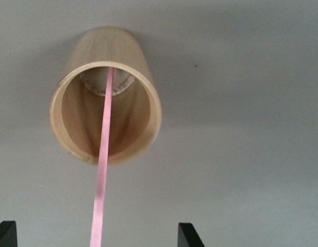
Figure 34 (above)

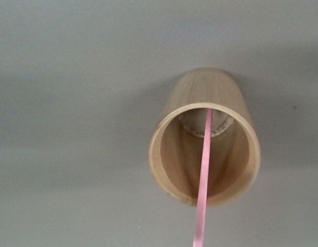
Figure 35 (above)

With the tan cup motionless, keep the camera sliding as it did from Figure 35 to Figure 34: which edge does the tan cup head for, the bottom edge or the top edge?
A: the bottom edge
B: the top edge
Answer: B
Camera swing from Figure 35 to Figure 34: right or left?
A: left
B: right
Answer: B
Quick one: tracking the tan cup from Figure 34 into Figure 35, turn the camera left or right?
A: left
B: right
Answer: B
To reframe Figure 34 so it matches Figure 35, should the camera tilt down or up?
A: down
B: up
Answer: B
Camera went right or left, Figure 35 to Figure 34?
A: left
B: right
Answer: B
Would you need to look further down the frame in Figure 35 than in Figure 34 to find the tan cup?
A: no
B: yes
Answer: B
